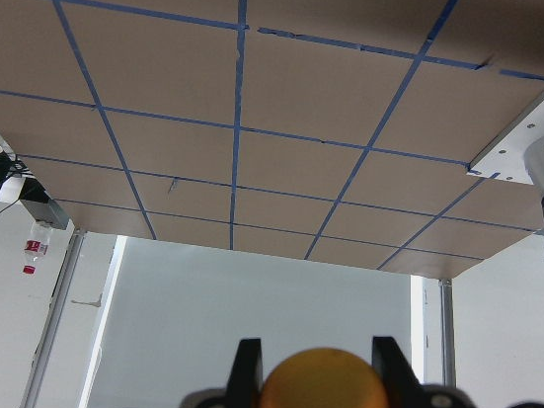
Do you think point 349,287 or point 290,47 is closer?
point 290,47

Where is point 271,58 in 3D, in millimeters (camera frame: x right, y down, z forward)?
(-1, -204, 644)

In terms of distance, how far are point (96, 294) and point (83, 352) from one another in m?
0.25

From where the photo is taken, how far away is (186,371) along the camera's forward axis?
1.85m

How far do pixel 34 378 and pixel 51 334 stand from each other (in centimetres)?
13.0

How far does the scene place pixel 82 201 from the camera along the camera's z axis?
1.23 meters

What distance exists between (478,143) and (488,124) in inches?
2.17

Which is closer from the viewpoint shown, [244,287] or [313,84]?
[313,84]

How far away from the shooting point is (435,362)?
1790mm

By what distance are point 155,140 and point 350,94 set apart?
399 mm

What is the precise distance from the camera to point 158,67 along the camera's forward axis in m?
0.69

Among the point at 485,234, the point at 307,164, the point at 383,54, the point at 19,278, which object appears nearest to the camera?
the point at 383,54

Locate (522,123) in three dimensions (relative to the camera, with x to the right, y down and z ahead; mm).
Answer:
(383, -122, 691)

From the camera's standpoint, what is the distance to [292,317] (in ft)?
6.14

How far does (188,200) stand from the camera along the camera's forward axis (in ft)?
3.74

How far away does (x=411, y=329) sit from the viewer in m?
1.83

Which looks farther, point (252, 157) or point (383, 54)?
point (252, 157)

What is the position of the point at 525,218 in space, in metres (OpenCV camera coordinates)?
(0.570, 0.033, 1.018)

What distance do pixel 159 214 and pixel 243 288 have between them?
2.505 feet

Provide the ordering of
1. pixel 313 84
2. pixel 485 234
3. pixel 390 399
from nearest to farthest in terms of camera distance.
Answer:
1. pixel 390 399
2. pixel 313 84
3. pixel 485 234

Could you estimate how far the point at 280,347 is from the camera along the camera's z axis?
72.51 inches

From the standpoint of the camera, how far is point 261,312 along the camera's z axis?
1887mm

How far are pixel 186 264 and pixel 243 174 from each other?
1091mm
